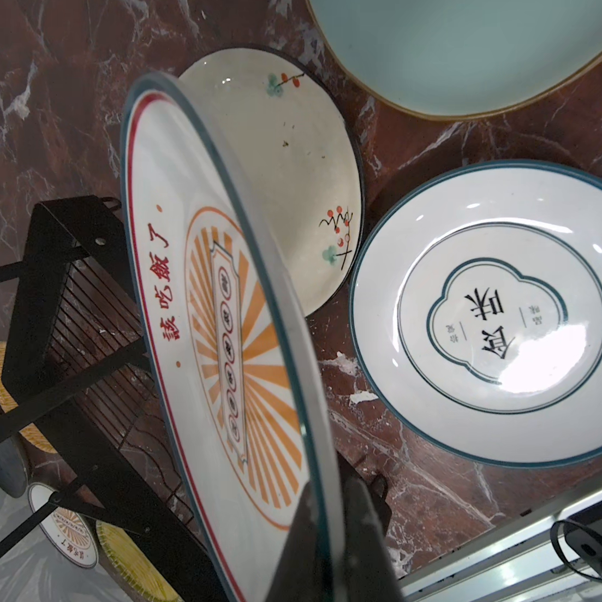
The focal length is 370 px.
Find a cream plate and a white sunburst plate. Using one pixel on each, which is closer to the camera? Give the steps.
Cream plate: pixel (523, 305), depth ~ 24.7 cm
White sunburst plate: pixel (228, 335), depth ~ 14.7 cm
Comparison: 14.7 < 24.7
Answer: white sunburst plate
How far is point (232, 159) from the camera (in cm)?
7.4
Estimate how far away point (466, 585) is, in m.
0.349
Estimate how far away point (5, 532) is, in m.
0.724
